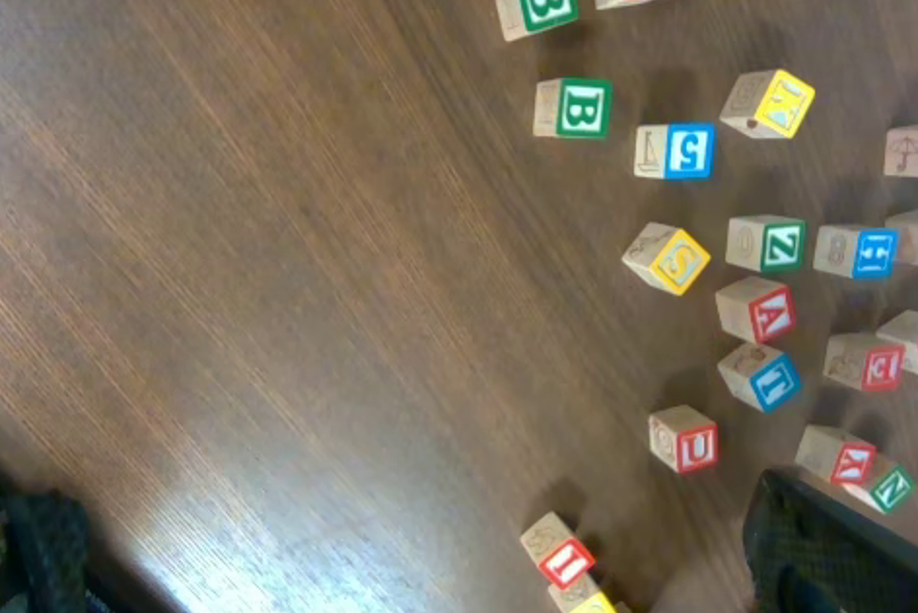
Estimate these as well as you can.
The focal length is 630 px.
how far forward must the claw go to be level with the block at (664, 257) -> 27.4 centimeters
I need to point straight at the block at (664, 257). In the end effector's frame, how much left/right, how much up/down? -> right by 15.8 centimeters / down by 6.9 centimeters
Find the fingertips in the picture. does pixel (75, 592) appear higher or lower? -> lower
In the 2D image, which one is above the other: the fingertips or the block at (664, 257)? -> the block at (664, 257)
